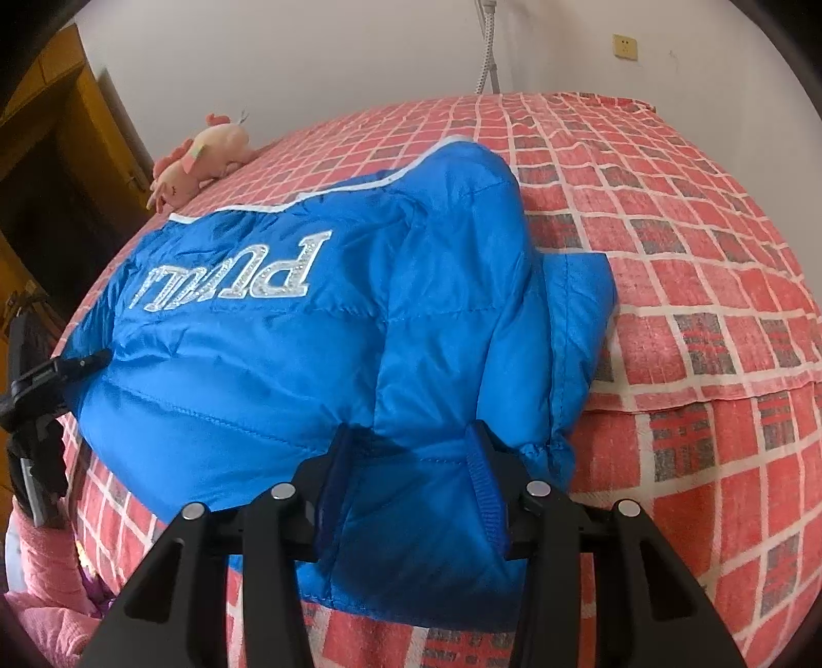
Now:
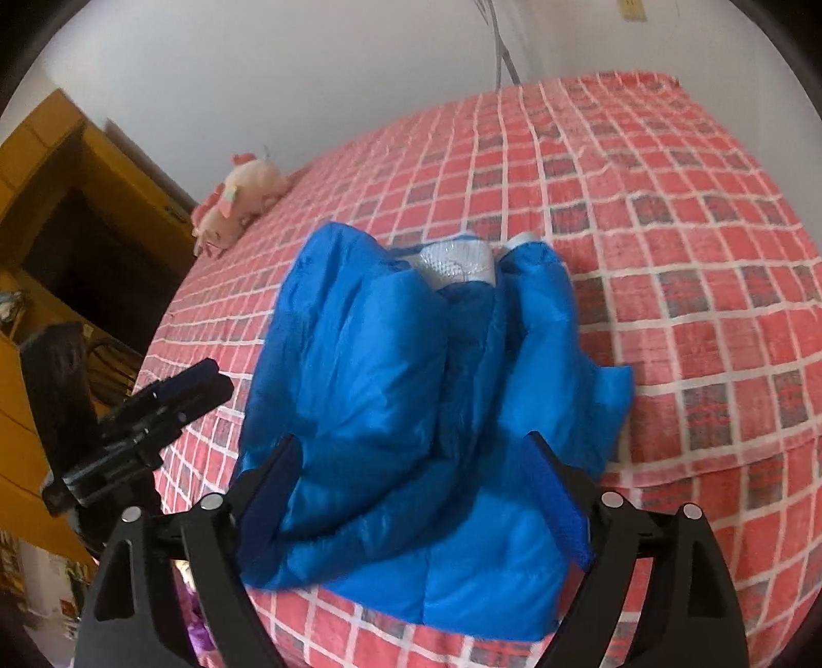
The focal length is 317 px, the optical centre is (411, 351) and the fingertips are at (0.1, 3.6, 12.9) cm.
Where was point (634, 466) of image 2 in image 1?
[632, 387]
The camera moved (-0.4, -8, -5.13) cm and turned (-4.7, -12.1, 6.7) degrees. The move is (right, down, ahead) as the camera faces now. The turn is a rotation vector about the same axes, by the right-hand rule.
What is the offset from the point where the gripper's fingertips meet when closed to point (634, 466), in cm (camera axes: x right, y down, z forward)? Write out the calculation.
In image 1: (632, 387)
Lens distortion: too large to triangulate
Depth ~ 15.5 cm
Right of the camera ~ 14.2 cm
Down from the camera ~ 7.4 cm
Offset = (right, down, depth) - fingertips = (14.2, 7.4, 15.5) - (0.1, 3.6, 12.9) = (14.1, 3.8, 2.6) cm
Is that point where the fingertips would close? no
